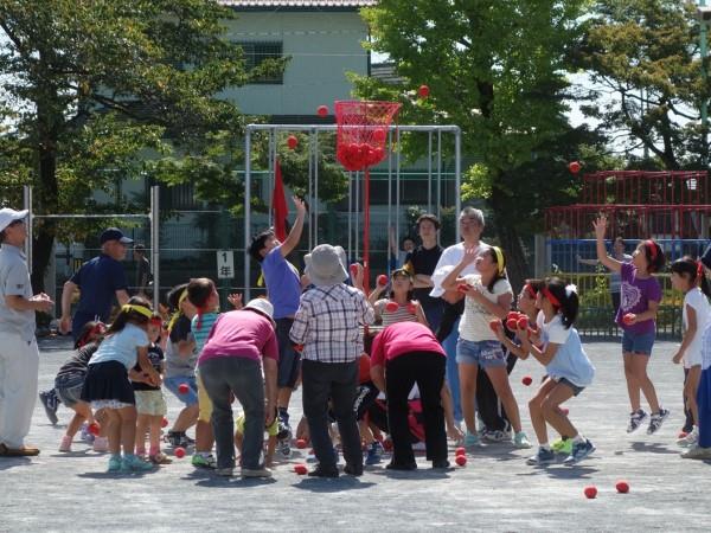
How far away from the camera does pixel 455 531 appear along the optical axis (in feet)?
27.7

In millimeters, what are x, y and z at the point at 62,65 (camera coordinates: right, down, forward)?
(-6492, -4446, 34344)

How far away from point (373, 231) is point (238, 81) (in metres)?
5.67

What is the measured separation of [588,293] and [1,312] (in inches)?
844

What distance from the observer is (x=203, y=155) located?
43.4m

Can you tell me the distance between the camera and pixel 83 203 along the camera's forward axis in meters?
37.4

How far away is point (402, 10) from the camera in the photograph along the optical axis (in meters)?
43.4

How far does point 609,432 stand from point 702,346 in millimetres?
1793

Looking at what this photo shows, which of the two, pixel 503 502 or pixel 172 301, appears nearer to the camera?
pixel 503 502

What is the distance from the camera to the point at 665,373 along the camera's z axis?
2166 cm

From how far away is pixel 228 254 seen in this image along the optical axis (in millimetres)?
33312

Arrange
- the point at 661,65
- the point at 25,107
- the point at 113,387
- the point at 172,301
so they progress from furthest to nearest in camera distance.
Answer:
the point at 661,65
the point at 25,107
the point at 172,301
the point at 113,387

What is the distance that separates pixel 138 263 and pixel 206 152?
1009cm

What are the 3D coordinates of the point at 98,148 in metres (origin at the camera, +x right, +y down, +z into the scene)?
(-5.83, -2.68, 35.25)

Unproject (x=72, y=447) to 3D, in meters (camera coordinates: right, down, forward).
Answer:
(-2.39, 1.53, 13.13)

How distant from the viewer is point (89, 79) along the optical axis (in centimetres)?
3447

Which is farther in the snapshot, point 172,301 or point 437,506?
point 172,301

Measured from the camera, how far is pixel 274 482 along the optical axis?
10.6 m

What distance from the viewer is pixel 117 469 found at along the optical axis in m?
11.4

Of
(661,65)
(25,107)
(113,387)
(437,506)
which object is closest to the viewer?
(437,506)

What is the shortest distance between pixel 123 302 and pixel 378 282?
2.25 meters

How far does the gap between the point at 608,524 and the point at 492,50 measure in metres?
34.9

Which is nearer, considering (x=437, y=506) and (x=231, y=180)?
(x=437, y=506)
